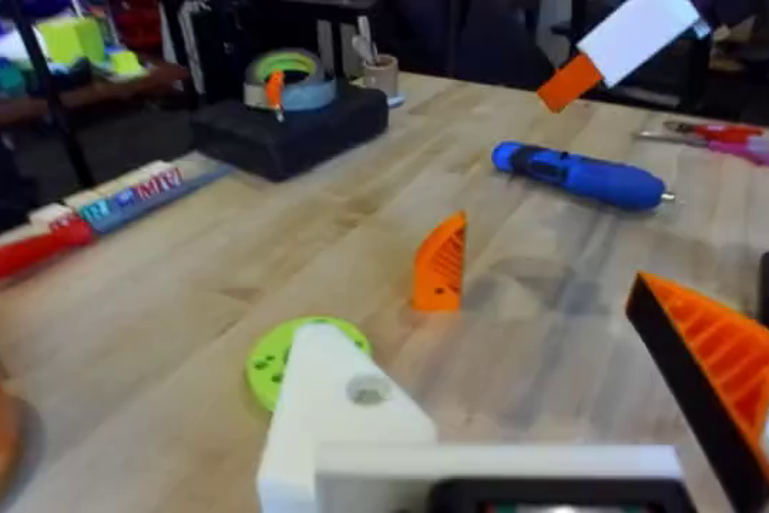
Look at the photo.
Judging by the image, how wide do you think the wedge is?
=> Roughly 1.6 inches.
Work out how far the wedge is from the camera's viewpoint.
=> Roughly 16.6 inches.
depth from camera for the bare white holder
=> Roughly 4.0 inches.
what depth is the blue screwdriver at
=> Roughly 23.4 inches.
